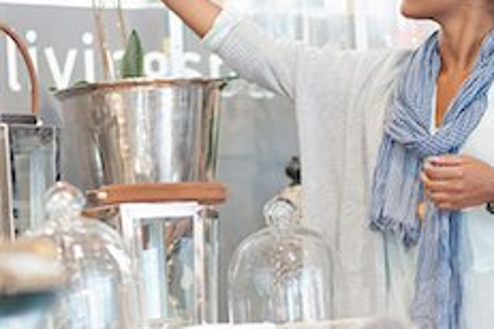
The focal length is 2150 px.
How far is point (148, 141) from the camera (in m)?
3.74
